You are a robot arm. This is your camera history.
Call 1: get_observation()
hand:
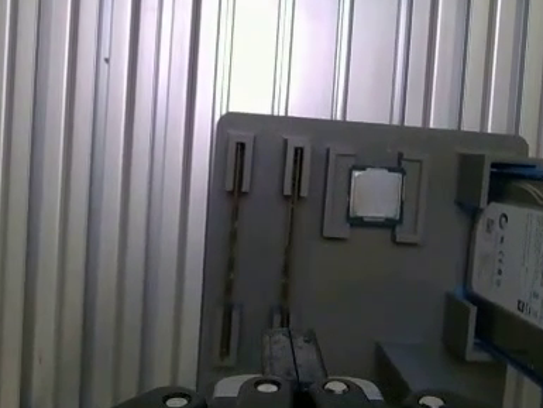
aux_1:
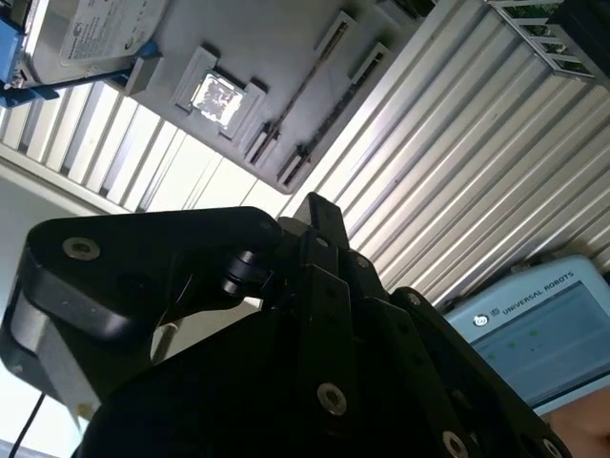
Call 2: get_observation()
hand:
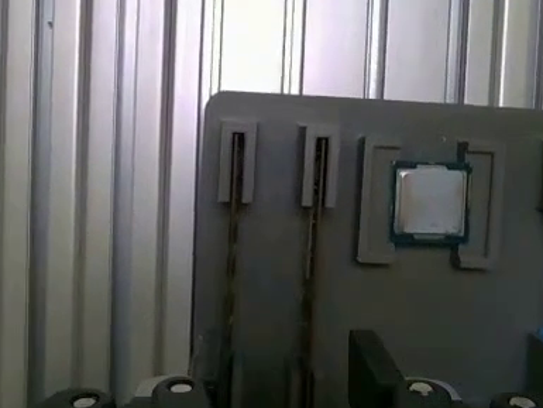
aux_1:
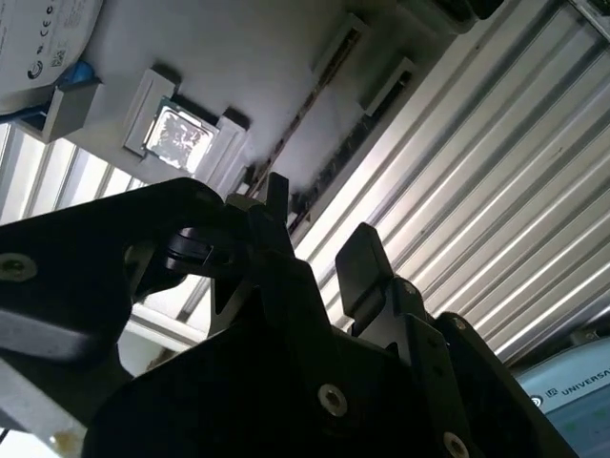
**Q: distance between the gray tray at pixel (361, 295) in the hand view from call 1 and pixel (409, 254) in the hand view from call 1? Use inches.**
~1.6 inches

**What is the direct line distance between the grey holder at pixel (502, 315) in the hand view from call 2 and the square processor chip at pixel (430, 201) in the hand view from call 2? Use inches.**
Estimated: 2.7 inches.

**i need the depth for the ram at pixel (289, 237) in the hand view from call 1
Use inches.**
Roughly 14.3 inches.

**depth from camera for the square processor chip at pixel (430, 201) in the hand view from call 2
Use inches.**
Approximately 10.0 inches.

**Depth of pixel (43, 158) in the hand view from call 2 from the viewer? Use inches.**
It's about 10.2 inches away.

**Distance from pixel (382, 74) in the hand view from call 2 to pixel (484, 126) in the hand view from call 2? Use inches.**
Somewhere around 2.1 inches.

